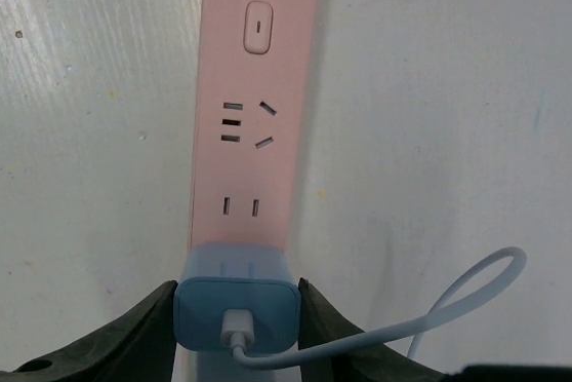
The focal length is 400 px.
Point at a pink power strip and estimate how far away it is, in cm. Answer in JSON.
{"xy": [256, 39], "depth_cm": 15.4}
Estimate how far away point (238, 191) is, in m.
0.173
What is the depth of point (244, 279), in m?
0.131
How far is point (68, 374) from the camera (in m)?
0.067
